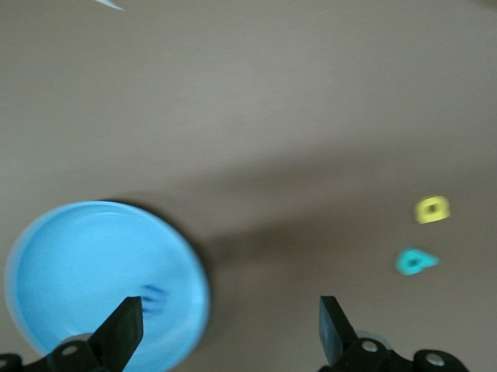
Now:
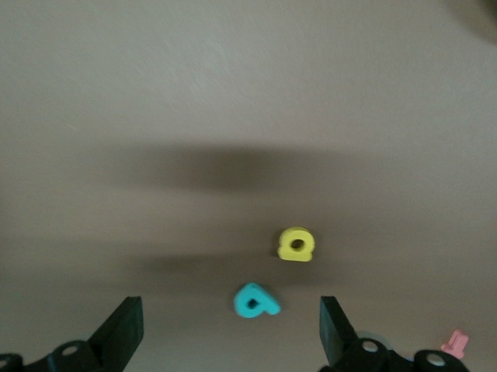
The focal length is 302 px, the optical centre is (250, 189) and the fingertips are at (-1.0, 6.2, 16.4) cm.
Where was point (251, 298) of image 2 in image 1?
[410, 259]
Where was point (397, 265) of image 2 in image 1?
out of view
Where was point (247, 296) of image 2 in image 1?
[406, 258]
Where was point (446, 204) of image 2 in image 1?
out of view
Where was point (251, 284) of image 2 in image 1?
[406, 248]
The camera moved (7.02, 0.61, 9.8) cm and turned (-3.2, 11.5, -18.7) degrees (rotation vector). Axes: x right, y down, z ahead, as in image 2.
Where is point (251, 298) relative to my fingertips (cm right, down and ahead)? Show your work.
In image 1: (410, 259)
Lens distortion: small
With the camera's turn undone = (410, 259) rotated by (3.2, -11.5, 18.7) degrees = (313, 271)
Shift in x = 313 - 251 = 62 px
Pixels from centre = 313 - 250 = 63 px
Depth = (focal length * move right - pixels from centre * move ahead) / shift = (302 * 7.02 - 63 * 9.8) / 62 = (2120.04 - 617.4) / 62 = 1502.64 / 62 = 24.2 cm
Right of the camera = (x - centre x) * depth / focal length = (251 - 250) * 24.2 / 302 = 0.1 cm
Down from the camera = (y - centre y) * depth / focal length = (298 - 189) * 24.2 / 302 = 8.7 cm
From the fingertips = (right, down, depth) - fingertips = (0.1, 8.7, 24.2) - (-1.0, 6.2, 16.4) = (1.1, 2.5, 7.8) cm
If I closed now, would that point be between the fingertips? no
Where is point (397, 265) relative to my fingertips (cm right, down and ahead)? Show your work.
In image 1: out of view, so can't triangulate
Estimated depth: about 24.4 cm
Right of the camera = (x - centre x) * depth / focal length = (397 - 250) * 24.4 / 302 = 11.9 cm
Down from the camera = (y - centre y) * depth / focal length = (265 - 189) * 24.4 / 302 = 6.1 cm
From the fingertips = (right, down, depth) - fingertips = (11.9, 6.1, 24.4) - (-1.0, 6.2, 16.4) = (12.9, -0.1, 8.0) cm
If I closed now, would that point be between the fingertips? no
